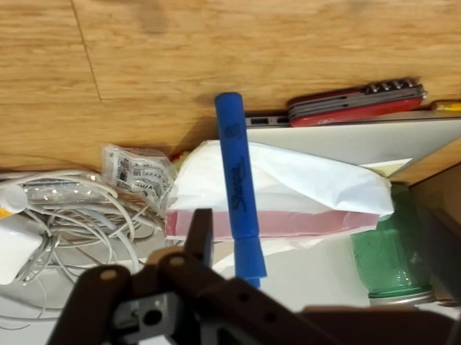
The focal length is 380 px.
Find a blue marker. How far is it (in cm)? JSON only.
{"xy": [237, 170], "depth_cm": 22.1}
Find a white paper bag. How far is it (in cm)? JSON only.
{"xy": [293, 180], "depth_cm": 32.4}
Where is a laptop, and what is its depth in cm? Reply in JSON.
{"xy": [350, 142], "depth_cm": 30.7}
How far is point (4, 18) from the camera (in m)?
0.156
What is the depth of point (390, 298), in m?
0.528
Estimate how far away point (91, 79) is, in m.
0.204
